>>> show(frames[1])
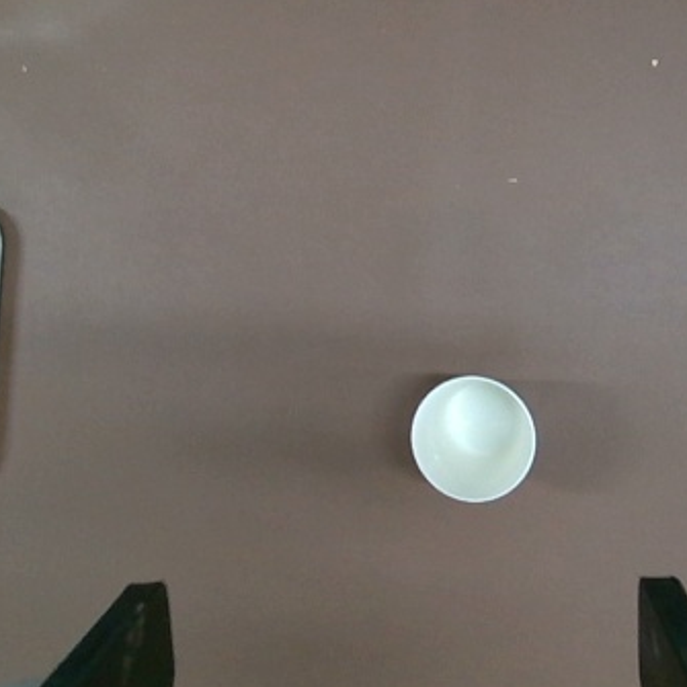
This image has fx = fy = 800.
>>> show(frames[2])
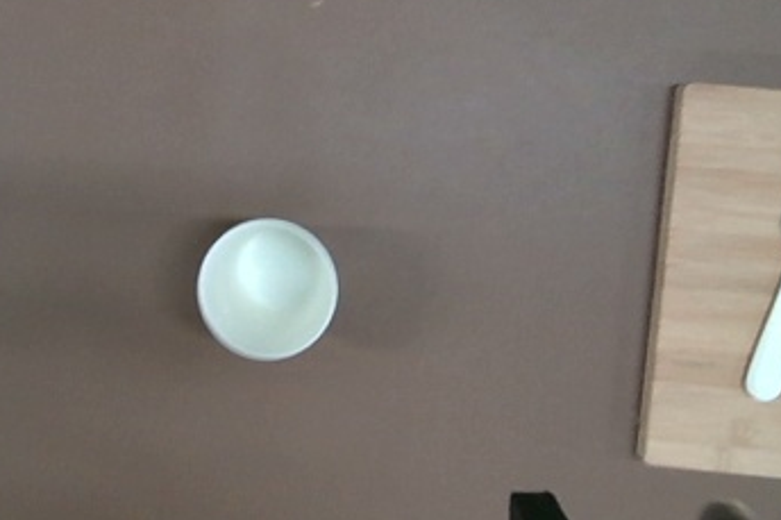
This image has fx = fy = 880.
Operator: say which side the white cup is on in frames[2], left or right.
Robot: left
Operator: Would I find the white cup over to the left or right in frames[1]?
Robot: right
